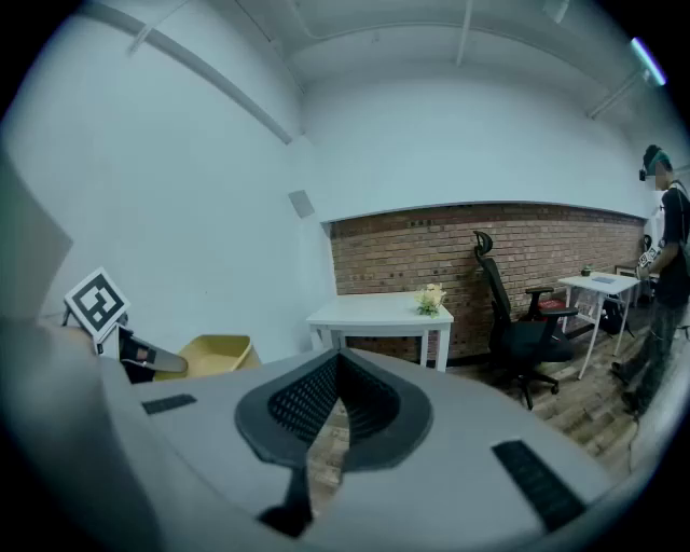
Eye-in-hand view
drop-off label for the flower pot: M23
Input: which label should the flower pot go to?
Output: label M23
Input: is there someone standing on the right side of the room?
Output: yes, someone is standing over at the right edge.
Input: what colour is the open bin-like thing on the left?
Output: it's yellow.
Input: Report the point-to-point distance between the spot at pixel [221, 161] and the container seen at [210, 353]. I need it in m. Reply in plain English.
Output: It's about 0.873 m.
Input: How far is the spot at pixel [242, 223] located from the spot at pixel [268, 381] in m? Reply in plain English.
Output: My estimate is 0.899 m.
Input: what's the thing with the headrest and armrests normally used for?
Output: it's an office chair, so it's for sitting on, usually at a desk.
